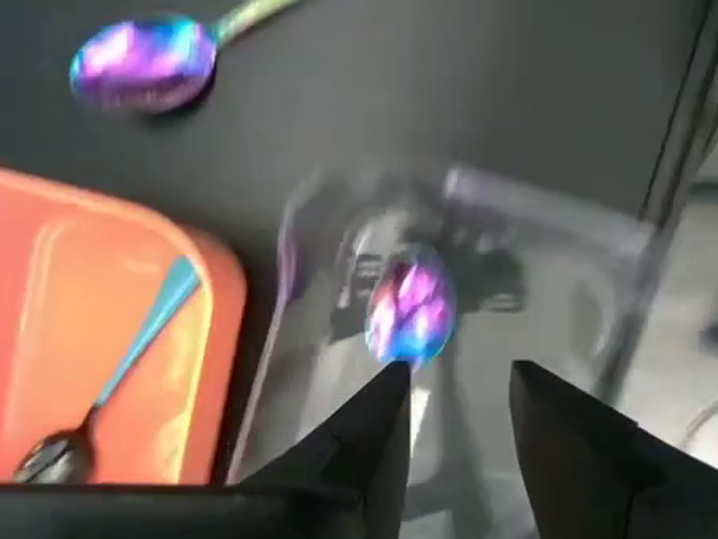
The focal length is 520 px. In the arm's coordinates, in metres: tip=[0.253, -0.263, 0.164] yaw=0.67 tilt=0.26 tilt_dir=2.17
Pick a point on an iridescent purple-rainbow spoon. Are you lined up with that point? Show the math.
Iridescent purple-rainbow spoon: pixel (407, 312)
Going straight down, the gripper lands at: (427, 302)
Offset right in the picture ≈ -0.010 m
Offset up in the picture ≈ -0.005 m
Picture right, in the arm's axes = (cos(yaw), sin(yaw)) = (cos(0.67), sin(0.67)) = (0.784, 0.621)
Picture up, in the arm's axes = (-sin(yaw), cos(yaw)) = (-0.621, 0.784)
Move = offset right · picture right + offset up · picture up = -0.010 · (0.784, 0.621) + (-0.005) · (-0.621, 0.784) = (-0.005, -0.010) m
Target = tip + move = (0.253, -0.263) + (-0.005, -0.010) = (0.248, -0.273) m
Distance to move = √((-0.005)² + (-0.010)²) = 0.011 m
Lined up (within 0.02 m)? 0.011 < 0.02, so yes
